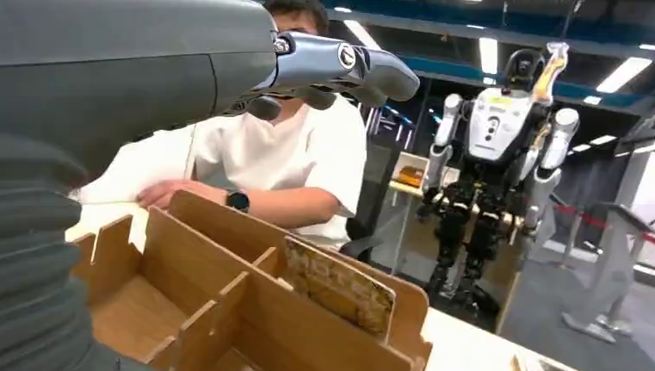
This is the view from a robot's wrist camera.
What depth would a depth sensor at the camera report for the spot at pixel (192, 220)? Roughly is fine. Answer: 27 cm
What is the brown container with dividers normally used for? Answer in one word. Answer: Storage
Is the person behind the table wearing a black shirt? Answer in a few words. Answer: No, it's white
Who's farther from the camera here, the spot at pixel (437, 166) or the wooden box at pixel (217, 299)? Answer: the spot at pixel (437, 166)
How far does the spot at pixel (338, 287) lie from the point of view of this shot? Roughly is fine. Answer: 17 cm
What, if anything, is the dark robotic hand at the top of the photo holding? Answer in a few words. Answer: Nothing
